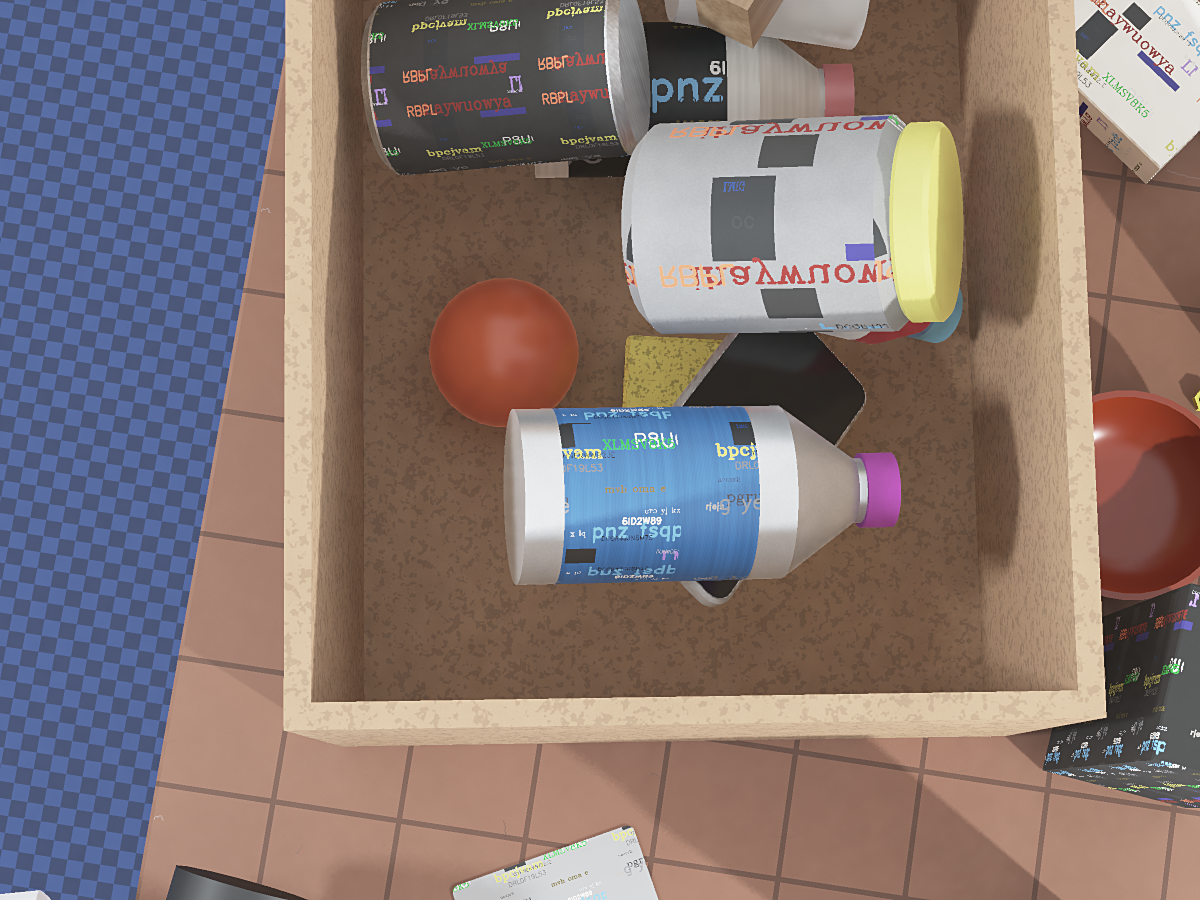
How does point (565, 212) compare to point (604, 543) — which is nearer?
point (604, 543)

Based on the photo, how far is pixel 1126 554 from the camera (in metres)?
1.128

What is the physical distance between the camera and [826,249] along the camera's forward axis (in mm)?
938

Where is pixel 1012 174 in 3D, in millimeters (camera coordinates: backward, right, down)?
(-1024, 171, -114)

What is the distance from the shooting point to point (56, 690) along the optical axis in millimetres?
2013

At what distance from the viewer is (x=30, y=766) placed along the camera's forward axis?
2.004m

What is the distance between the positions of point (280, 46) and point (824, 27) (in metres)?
1.094

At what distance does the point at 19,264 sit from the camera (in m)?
2.064

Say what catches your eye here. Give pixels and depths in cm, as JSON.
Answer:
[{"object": "bottle", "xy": [680, 493], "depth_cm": 94.4}, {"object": "ball", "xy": [503, 350], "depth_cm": 107.4}]

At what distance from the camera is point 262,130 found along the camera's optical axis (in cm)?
208.1

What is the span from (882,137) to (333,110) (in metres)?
0.230

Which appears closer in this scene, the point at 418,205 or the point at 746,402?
the point at 746,402

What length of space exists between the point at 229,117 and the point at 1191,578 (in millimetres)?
1187

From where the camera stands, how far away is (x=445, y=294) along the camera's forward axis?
3.757 ft

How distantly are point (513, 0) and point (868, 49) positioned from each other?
0.212m

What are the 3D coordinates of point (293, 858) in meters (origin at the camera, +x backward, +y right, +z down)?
(-1.110, -0.138, 0.183)

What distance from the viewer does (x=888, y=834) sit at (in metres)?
1.113

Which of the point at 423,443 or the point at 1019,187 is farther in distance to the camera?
the point at 423,443
